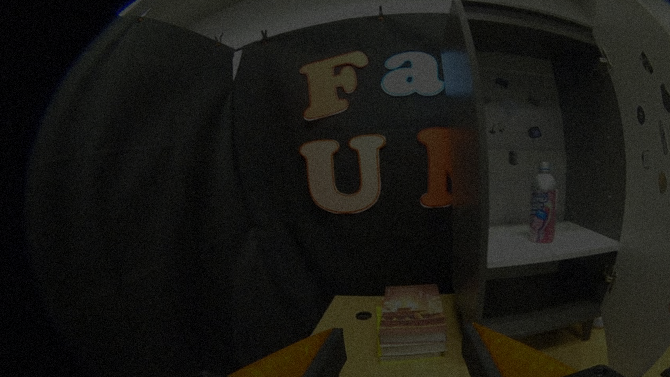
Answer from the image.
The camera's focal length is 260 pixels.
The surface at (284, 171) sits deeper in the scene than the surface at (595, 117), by 709 mm.
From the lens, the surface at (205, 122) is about 907 mm away.
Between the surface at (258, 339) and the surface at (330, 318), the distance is 394 mm.
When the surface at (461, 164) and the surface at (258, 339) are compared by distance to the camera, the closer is the surface at (461, 164).
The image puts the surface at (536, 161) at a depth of 583 mm.
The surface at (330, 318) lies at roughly 805 mm from the camera.
